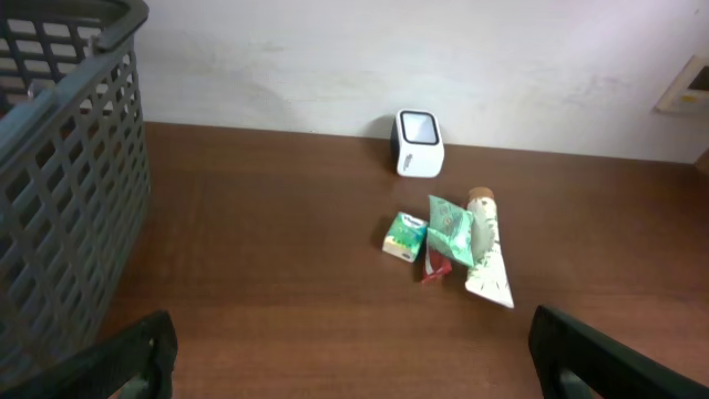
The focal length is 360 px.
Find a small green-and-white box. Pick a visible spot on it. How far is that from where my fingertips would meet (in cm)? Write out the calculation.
Where the fingertips would meet: at (351, 327), depth ≈ 9.5 cm
Small green-and-white box: at (404, 237), depth ≈ 54.4 cm
Ahead = object depth - fingertip depth = 54.4 - 9.5 = 44.9 cm
Right of the fingertips ≈ 7.6 cm
Down from the fingertips ≈ 2.3 cm
Straight-line distance = sqrt(ahead^2 + right^2 + down^2) = sqrt(44.9^2 + 7.6^2 + 2.3^2) = 45.6 cm
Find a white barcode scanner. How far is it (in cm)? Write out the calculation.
Location: (417, 143)
Edge pixels: (417, 111), (417, 176)
Apparent size = 176 - 111 = 65 px
Real size ≈ 13.4 cm
Depth = focal length * real size / apparent size = 360 * 13.4 / 65 = 74.2 cm
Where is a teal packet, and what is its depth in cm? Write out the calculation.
Location: (449, 239)
Edge pixels: (427, 229), (470, 232)
Apparent size = sqrt((470 - 427)^2 + (232 - 229)^2) = 43 px
Real size ≈ 6.1 cm
Depth = focal length * real size / apparent size = 360 * 6.1 / 43 = 51.1 cm
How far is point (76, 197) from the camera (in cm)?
30.3
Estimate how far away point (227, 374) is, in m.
0.387
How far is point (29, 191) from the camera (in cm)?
23.9
